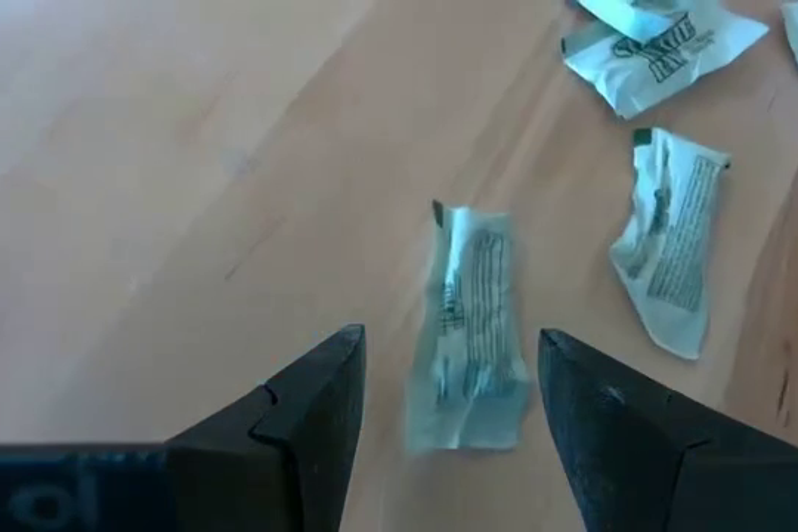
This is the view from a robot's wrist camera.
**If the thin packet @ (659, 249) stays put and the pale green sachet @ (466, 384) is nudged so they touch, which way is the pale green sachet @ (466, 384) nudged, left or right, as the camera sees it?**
right

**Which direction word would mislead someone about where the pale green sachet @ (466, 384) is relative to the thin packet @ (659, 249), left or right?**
right

